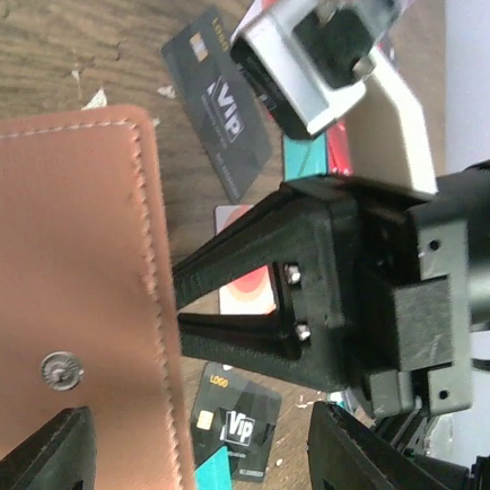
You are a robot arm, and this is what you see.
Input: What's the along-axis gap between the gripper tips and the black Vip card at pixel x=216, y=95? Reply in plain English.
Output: Looking down the gripper's axis, the fingertips are behind the black Vip card at pixel x=216, y=95 by 16.5 cm.
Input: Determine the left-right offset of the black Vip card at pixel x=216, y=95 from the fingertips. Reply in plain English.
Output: I need to move sideways to line up with the black Vip card at pixel x=216, y=95, and the move is 0.7 cm to the right.
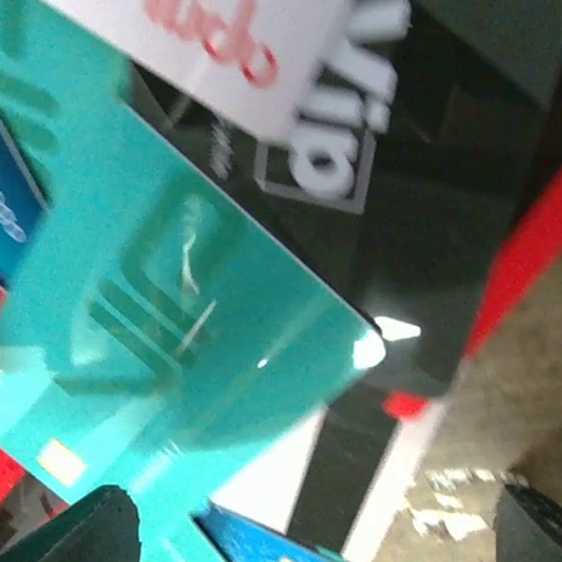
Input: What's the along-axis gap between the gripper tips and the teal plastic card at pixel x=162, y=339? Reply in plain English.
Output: Looking down the gripper's axis, the fingertips are behind the teal plastic card at pixel x=162, y=339 by 1.6 cm.
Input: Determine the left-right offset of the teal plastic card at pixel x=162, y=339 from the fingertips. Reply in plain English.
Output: I need to move sideways to line up with the teal plastic card at pixel x=162, y=339, and the move is 2.7 cm to the left.
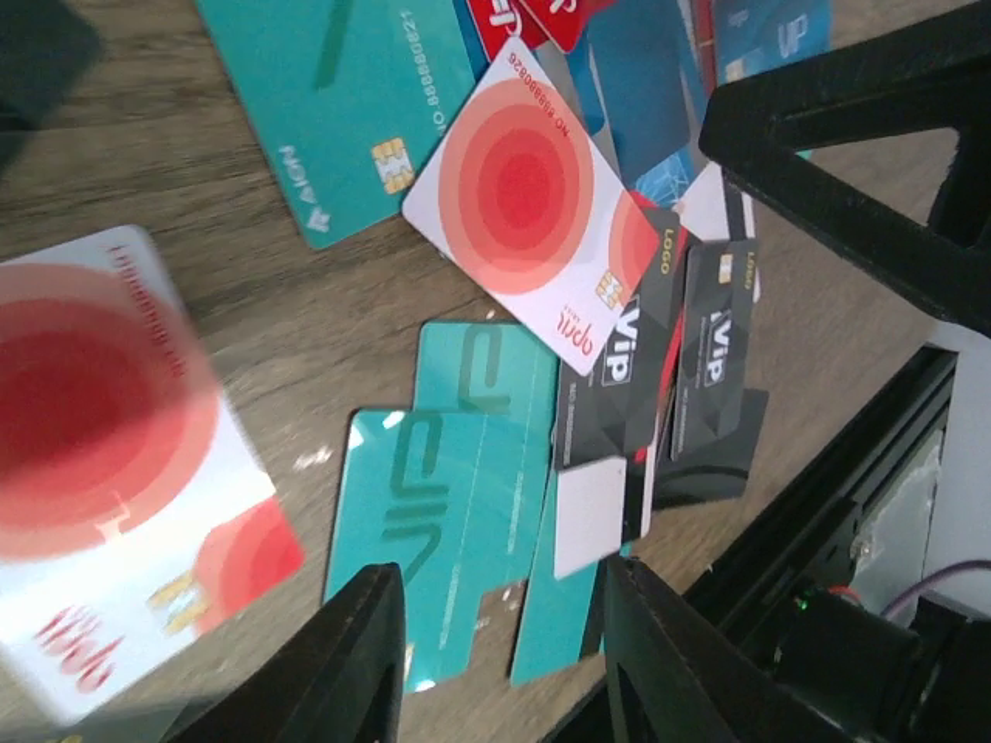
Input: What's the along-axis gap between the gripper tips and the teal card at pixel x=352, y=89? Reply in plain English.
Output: Looking down the gripper's axis, the fingertips are behind the teal card at pixel x=352, y=89 by 6.9 cm.
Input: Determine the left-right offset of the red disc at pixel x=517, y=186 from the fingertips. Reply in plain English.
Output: I need to move sideways to line up with the red disc at pixel x=517, y=186, and the move is 0.4 cm to the right.
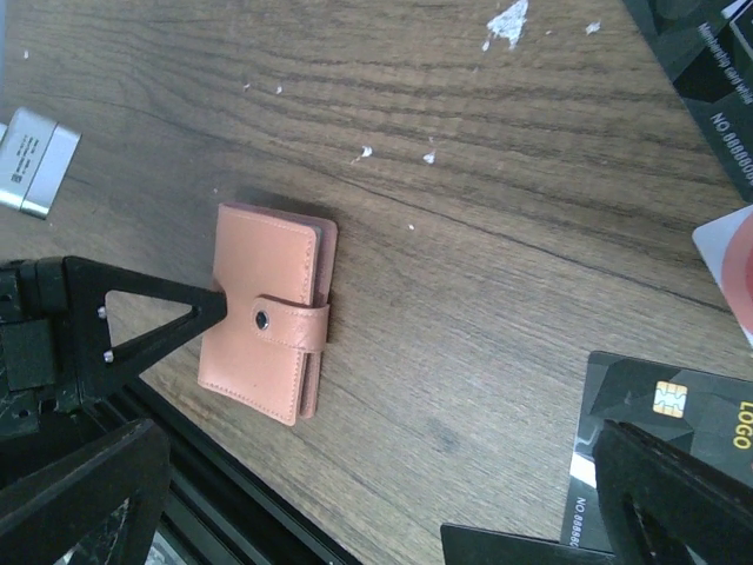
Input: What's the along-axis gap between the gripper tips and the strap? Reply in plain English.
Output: Looking down the gripper's axis, the fingertips are behind the strap by 12.2 cm.
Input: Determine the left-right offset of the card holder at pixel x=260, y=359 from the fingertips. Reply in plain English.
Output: I need to move sideways to line up with the card holder, and the move is 6.3 cm to the left.
